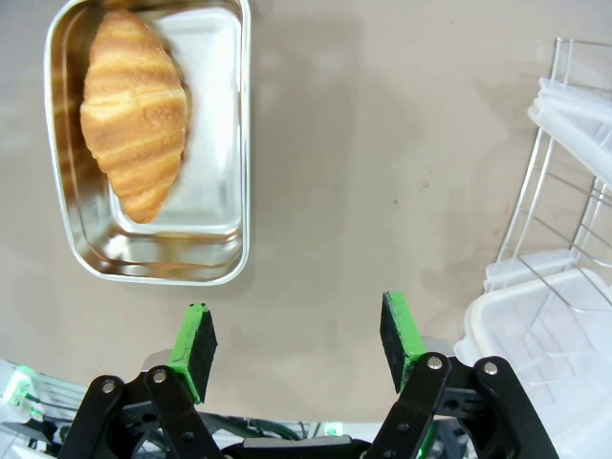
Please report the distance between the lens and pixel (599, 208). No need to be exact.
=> 260mm
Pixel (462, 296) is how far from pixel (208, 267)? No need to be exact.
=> 225mm
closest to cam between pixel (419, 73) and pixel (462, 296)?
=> pixel (419, 73)
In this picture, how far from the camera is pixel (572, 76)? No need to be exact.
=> 206mm
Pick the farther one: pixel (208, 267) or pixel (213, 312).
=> pixel (213, 312)
